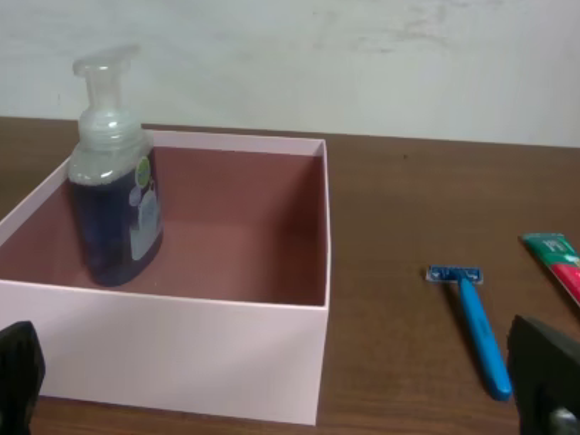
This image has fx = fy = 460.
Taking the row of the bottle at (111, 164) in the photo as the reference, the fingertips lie below it.
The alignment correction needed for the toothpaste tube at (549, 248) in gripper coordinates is 24 cm to the right and 15 cm down.
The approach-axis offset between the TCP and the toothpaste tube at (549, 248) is 26 cm.
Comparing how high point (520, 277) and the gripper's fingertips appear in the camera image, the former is higher.
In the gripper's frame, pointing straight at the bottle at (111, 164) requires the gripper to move down.
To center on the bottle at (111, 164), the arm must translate left.
